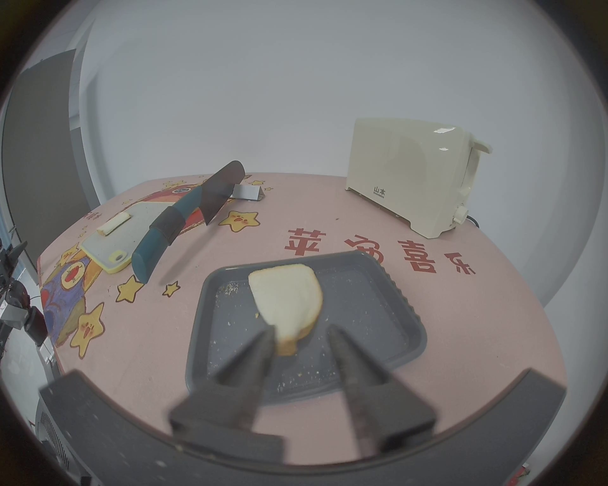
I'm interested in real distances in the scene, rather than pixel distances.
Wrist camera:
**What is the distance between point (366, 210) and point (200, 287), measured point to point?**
roughly 27.3 cm

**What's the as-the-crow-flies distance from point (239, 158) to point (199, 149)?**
roughly 17.5 cm

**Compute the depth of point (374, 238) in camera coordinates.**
roughly 21.0 cm

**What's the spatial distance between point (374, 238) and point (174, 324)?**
roughly 23.9 cm

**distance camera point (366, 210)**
roughly 28.0 cm

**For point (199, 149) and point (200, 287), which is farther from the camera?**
point (199, 149)

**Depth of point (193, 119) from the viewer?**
roughly 41.4 cm

